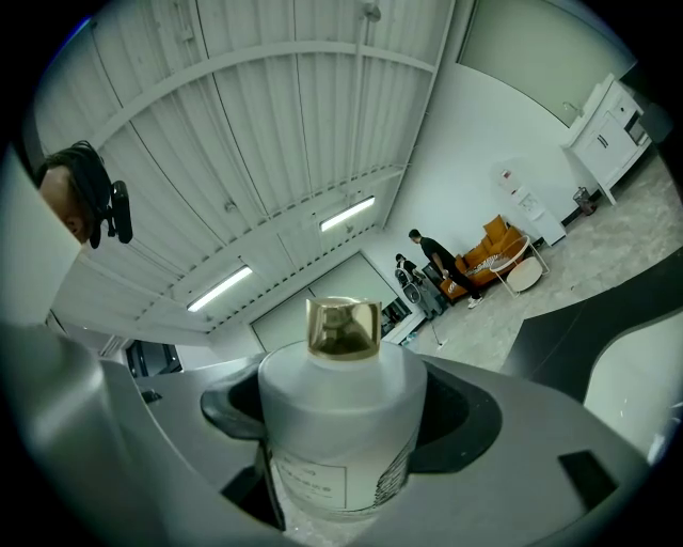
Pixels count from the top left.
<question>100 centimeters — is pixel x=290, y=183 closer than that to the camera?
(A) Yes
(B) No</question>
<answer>(B) No</answer>
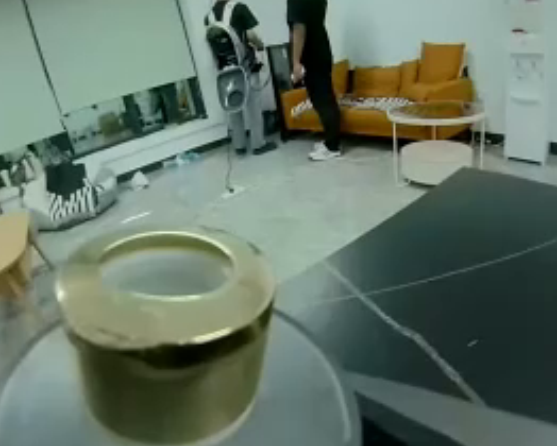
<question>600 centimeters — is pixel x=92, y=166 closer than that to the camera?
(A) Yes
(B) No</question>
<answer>(A) Yes</answer>
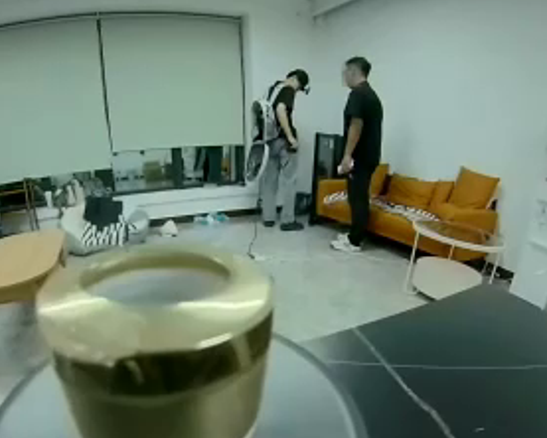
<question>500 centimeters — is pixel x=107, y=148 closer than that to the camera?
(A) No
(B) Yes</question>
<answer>(B) Yes</answer>
